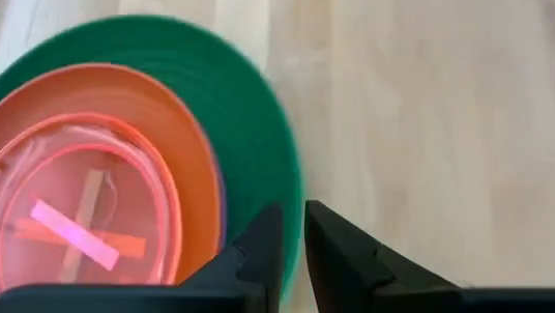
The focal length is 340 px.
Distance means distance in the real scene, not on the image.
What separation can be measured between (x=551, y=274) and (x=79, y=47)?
0.328 m

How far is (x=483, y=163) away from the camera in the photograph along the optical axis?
0.211m

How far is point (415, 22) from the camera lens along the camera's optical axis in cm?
24.7

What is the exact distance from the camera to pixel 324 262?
81 mm

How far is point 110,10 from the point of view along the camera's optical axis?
30.2cm

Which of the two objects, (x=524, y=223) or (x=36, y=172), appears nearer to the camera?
(x=524, y=223)

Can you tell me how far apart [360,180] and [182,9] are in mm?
208

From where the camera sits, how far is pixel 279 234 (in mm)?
83

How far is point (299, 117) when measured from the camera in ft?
0.789

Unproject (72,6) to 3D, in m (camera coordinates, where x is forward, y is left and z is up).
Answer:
(0.312, 0.195, 0.143)

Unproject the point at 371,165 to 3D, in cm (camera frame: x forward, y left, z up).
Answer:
(22.2, -6.1, -0.6)

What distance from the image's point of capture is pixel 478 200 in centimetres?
20.5

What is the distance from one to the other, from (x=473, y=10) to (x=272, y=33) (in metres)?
0.143

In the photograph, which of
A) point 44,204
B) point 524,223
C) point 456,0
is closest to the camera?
point 524,223

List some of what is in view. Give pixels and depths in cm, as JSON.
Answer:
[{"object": "dark green plate", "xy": [262, 144], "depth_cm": 19.6}]

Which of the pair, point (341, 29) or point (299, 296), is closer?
point (299, 296)

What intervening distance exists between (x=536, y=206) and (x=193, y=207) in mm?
199

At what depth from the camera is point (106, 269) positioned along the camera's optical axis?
204 mm
